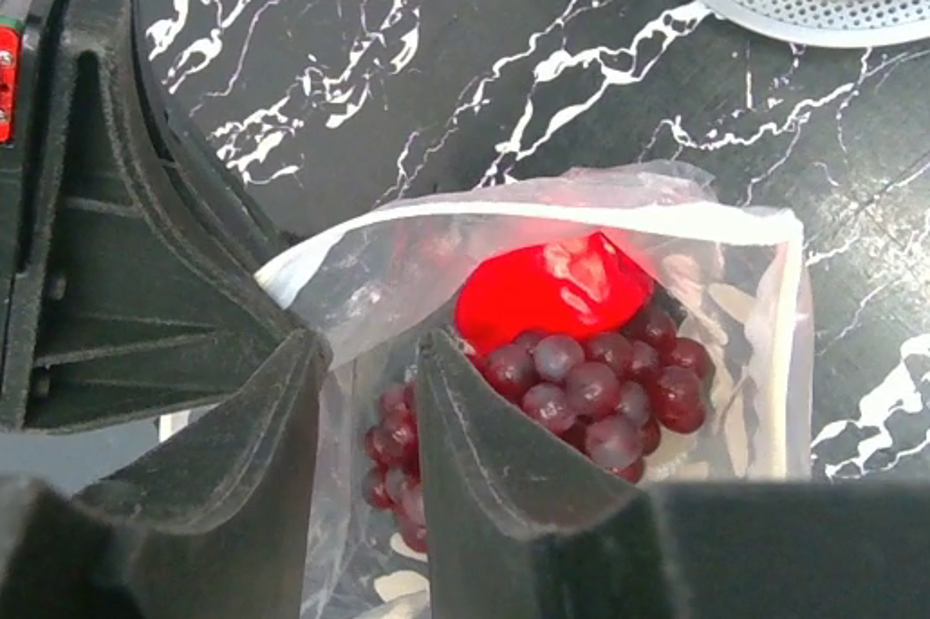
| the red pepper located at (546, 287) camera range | 34.3 centimetres |
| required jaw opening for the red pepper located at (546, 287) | 4.0 centimetres |
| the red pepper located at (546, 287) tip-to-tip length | 8.8 centimetres |
